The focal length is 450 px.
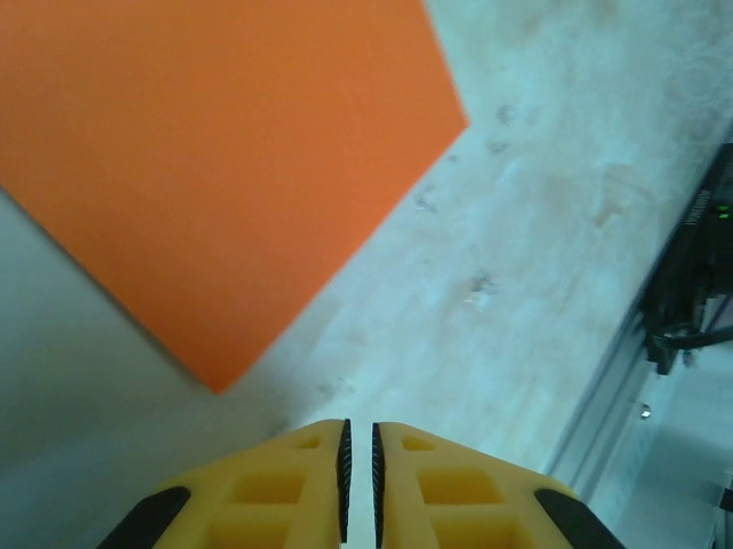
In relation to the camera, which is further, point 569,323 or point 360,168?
point 569,323

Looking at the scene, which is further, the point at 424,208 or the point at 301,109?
the point at 424,208

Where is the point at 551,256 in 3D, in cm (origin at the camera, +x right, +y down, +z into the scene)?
(7.5, -0.8, 17.6)

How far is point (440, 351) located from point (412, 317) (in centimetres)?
1.8

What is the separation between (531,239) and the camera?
16.3cm

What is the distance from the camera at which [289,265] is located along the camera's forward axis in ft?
0.313

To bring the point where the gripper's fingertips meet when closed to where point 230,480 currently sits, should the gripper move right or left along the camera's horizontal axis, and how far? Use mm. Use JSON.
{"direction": "left", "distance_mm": 20}

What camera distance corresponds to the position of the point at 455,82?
4.85 inches

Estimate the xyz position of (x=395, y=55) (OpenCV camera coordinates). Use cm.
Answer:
(0.9, -5.3, 10.7)

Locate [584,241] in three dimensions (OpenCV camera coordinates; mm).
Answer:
(98, -16, 195)

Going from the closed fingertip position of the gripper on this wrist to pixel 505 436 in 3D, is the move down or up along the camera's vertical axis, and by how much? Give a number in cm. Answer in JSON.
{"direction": "down", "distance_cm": 2.6}

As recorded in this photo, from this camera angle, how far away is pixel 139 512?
58 mm

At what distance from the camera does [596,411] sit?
23.4 centimetres

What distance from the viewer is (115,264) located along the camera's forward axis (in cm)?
7.3

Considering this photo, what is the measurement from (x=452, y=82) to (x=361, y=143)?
39 millimetres

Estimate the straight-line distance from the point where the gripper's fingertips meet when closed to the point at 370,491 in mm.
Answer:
37

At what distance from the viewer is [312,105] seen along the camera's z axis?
0.094 meters

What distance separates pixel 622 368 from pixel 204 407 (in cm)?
24.7

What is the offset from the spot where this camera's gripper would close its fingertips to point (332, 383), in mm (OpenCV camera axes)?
(-7, -9, 14)

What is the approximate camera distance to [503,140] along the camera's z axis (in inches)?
5.62

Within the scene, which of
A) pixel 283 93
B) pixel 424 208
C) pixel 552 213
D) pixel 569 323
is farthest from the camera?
pixel 569 323

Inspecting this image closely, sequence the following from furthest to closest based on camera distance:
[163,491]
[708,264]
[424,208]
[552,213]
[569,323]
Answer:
1. [708,264]
2. [569,323]
3. [552,213]
4. [424,208]
5. [163,491]

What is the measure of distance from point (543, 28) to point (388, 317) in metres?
0.114

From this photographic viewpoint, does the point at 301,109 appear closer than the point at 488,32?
Yes

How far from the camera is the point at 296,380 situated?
101 millimetres

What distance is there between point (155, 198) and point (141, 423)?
40 millimetres

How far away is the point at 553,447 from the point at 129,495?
18.2 cm
